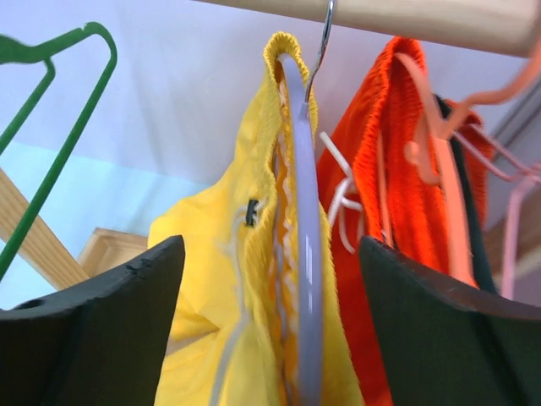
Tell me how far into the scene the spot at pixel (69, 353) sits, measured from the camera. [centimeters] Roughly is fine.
It's 7 centimeters away.
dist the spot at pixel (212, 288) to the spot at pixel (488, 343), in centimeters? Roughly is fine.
Roughly 55 centimeters in a straight line.
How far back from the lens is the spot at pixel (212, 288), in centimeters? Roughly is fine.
Around 58 centimeters.
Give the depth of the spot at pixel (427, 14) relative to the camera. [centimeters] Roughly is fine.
Maybe 14 centimeters.
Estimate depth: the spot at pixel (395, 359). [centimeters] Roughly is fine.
The spot at pixel (395, 359) sits about 11 centimeters away.
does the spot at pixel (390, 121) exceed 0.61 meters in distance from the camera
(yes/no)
No.
